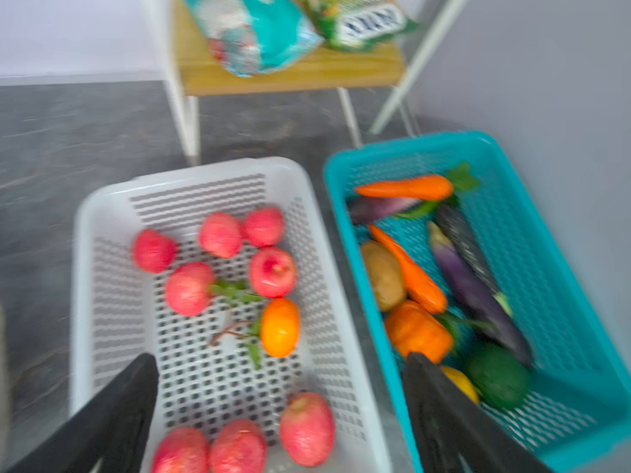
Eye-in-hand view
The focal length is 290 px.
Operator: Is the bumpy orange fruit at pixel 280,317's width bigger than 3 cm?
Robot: yep
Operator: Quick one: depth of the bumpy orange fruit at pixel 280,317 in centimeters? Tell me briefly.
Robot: I'd estimate 33.6 cm.
